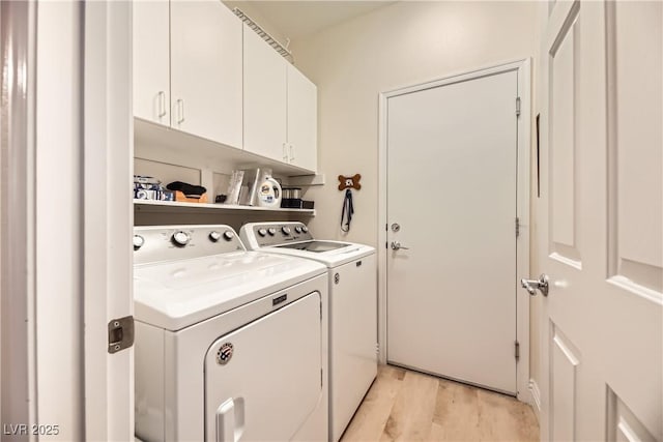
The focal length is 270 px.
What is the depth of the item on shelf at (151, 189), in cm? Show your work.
Opposite edges: (133, 191), (173, 194)
Physical span ≈ 19.9 cm
Apparent span = √((173 − 133)² + (194 − 191)²) = 40 px
Depth = focal length × physical span / apparent span = 270 × 19.9 / 40 = 134.3 cm
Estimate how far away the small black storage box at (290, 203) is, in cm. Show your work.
Opposite edges: (280, 202), (301, 203)
Physical span ≈ 17.9 cm
Apparent span = √((301 − 280)² + (203 − 202)²) = 21 px
Depth = focal length × physical span / apparent span = 270 × 17.9 / 21 = 230.1 cm
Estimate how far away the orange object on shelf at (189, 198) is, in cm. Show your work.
Opposite edges: (174, 196), (208, 198)
Physical span ≈ 19.2 cm
Apparent span = √((208 − 174)² + (198 − 196)²) = 34 px
Depth = focal length × physical span / apparent span = 270 × 19.2 / 34 = 152.5 cm
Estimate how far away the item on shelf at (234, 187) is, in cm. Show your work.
Opposite edges: (237, 170), (231, 204)
Physical span ≈ 24.4 cm
Apparent span = √((237 − 231)² + (204 − 170)²) = 35 px
Depth = focal length × physical span / apparent span = 270 × 24.4 / 35 = 188.2 cm
